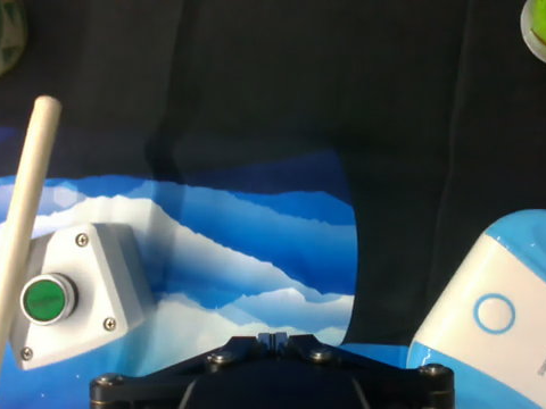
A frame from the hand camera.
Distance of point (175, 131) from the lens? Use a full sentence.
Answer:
The camera is separated from point (175, 131) by 38.2 cm.
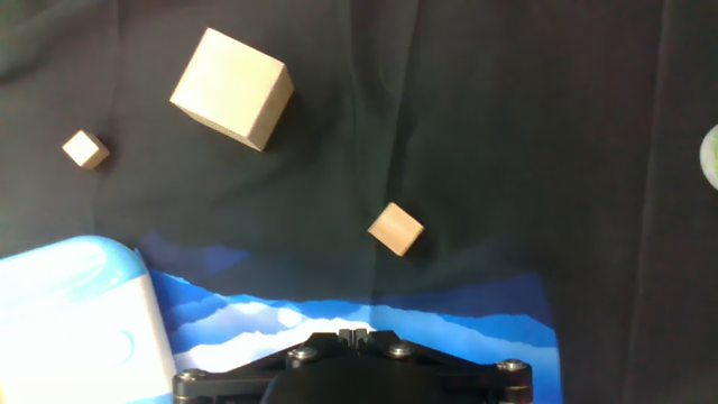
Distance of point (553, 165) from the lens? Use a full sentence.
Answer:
The camera is separated from point (553, 165) by 42.0 cm.
